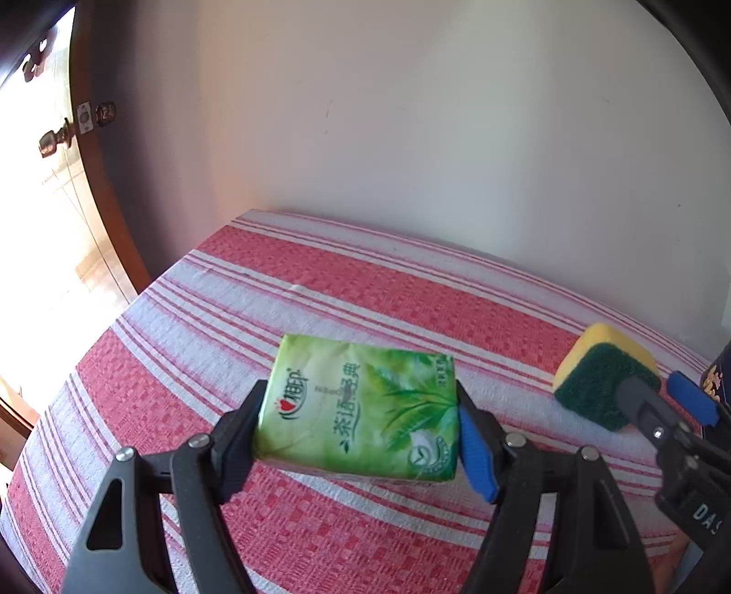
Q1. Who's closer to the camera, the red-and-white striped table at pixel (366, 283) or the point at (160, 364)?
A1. The point at (160, 364)

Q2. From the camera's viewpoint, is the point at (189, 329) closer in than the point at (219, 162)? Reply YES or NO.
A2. YES

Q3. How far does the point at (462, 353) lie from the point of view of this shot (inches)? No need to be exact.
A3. 6in

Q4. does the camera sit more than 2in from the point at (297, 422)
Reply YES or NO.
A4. YES

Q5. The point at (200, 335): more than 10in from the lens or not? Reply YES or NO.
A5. NO

